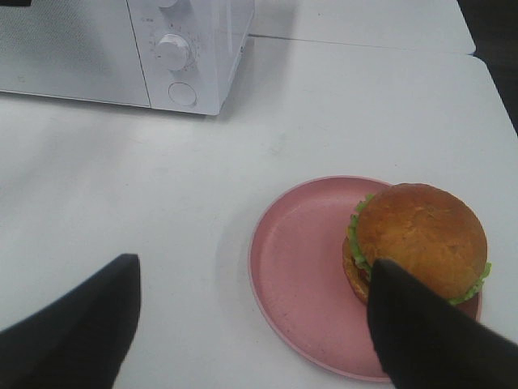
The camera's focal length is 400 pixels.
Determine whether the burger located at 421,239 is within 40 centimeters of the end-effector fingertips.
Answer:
Yes
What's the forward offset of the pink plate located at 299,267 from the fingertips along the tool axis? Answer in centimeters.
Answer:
About 23.8 centimeters
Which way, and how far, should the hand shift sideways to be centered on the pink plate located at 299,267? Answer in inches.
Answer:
Right 1.8 inches
